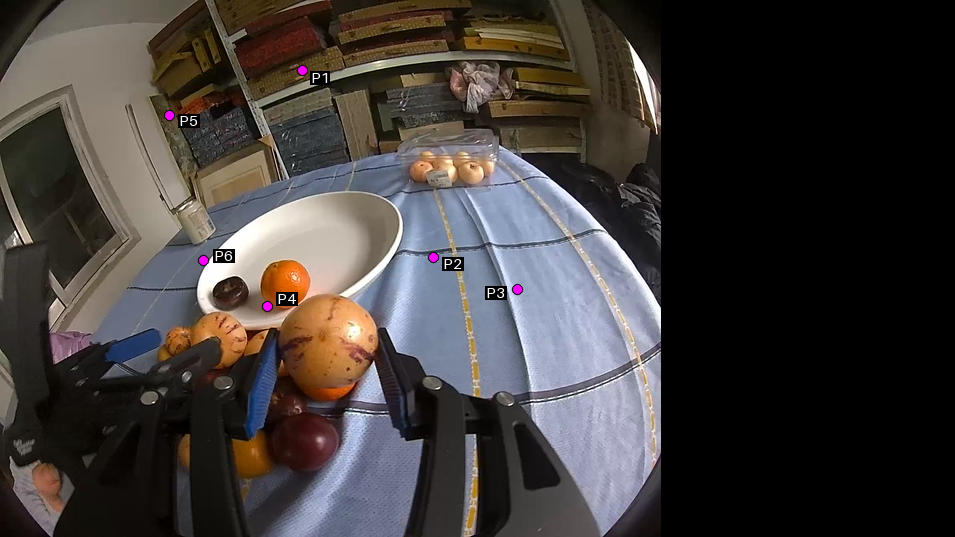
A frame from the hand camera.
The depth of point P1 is 38.6 in.
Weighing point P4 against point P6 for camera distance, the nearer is point P4.
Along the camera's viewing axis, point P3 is 7.0 in out.
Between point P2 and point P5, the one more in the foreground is point P2.
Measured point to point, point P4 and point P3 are 9.7 in apart.
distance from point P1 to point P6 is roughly 44.9 in
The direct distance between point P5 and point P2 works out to 74.3 in.
